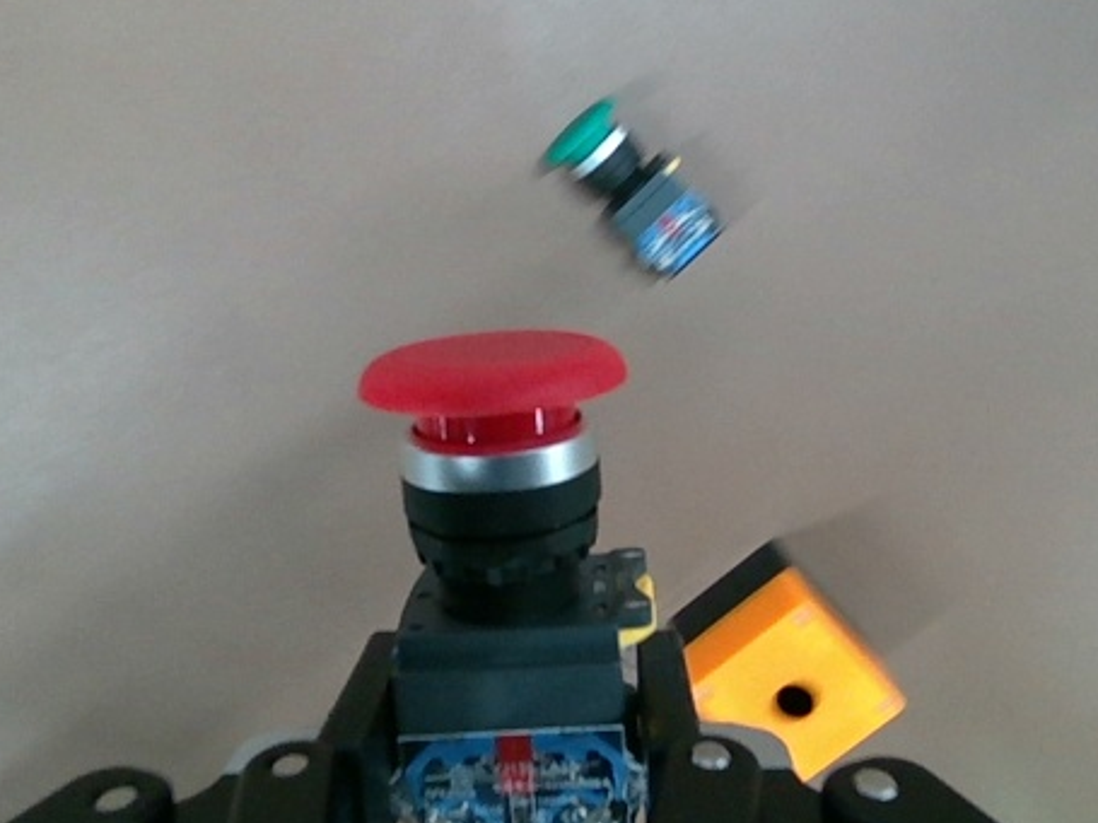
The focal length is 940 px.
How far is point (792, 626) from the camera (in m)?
0.421
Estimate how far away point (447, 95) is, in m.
0.415
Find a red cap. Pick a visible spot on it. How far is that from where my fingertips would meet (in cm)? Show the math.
Where the fingertips would meet: pixel (523, 679), depth ≈ 16.4 cm
Red cap: pixel (486, 389), depth ≈ 13.1 cm
Ahead = object depth - fingertip depth = 13.1 - 16.4 = -3.3 cm
Right of the fingertips ≈ -0.3 cm
Down from the fingertips ≈ -5.3 cm
Total distance = sqrt(ahead^2 + right^2 + down^2) = sqrt((-3.3)^2 + (-0.3)^2 + (-5.3)^2) = 6.3 cm
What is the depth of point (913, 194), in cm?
43.4
